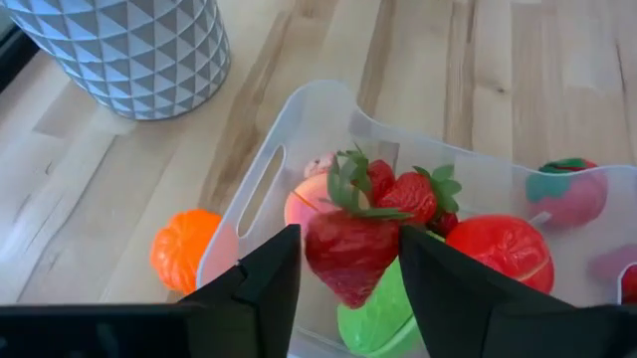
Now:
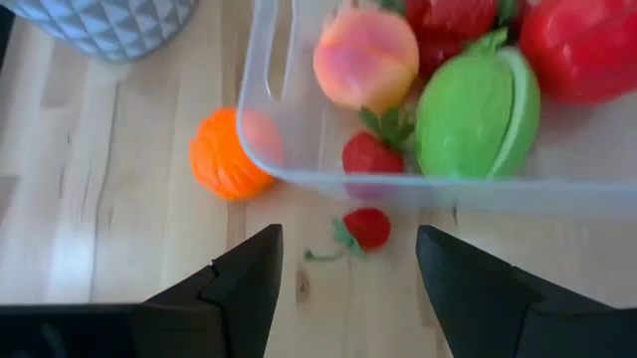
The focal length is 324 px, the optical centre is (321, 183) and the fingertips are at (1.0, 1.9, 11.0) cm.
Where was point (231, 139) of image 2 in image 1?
[194, 243]
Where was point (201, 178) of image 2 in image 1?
[155, 264]
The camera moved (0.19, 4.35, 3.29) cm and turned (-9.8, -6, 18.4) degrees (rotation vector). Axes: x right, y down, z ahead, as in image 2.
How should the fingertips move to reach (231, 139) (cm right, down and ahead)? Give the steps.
Match in image 1: (194, 243)
Lens distortion: small
With the camera's turn undone = (194, 243) rotated by (9.8, 6, -18.4) degrees = (249, 216)
Shift in y = 216 − 139 = 77 px
Pixels from centre = 216 − 183 = 33 px
Depth = (focal length × move down − pixels from centre × move ahead) ÷ shift = (324 × 4.35 − 33 × 3.29) ÷ 77 = (1409.4 − 108.57) ÷ 77 = 1300.83 ÷ 77 = 16.9 cm
Right of the camera = (x − centre x) × depth ÷ focal length = (231 − 321) × 16.9 ÷ 324 = -4.7 cm
Down from the camera = (y − centre y) × depth ÷ focal length = (139 − 183) × 16.9 ÷ 324 = -2.3 cm
From the fingertips = (right, down, depth) − fingertips = (-4.7, -2.3, 16.9) − (1.0, 1.9, 11.0) = (-5.7, -4.2, 5.9) cm
Would closing now pinch that exact spot? no
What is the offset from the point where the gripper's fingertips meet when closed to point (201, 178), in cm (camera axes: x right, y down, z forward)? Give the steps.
Match in image 1: (155, 264)
Lens distortion: small
With the camera's turn undone = (155, 264) rotated by (9.8, 6, -18.4) degrees = (223, 245)
Shift in y = 245 − 178 = 67 px
Pixels from centre = 245 − 183 = 62 px
Depth = (focal length × move down − pixels from centre × move ahead) ÷ shift = (324 × 4.35 − 62 × 3.29) ÷ 67 = (1409.4 − 203.98) ÷ 67 = 1205.42 ÷ 67 = 18.0 cm
Right of the camera = (x − centre x) × depth ÷ focal length = (201 − 321) × 18.0 ÷ 324 = -6.7 cm
Down from the camera = (y − centre y) × depth ÷ focal length = (178 − 183) × 18.0 ÷ 324 = -0.3 cm
From the fingertips = (right, down, depth) − fingertips = (-6.7, -0.3, 18.0) − (1.0, 1.9, 11.0) = (-7.7, -2.2, 7.0) cm
Would closing now pinch that exact spot? no
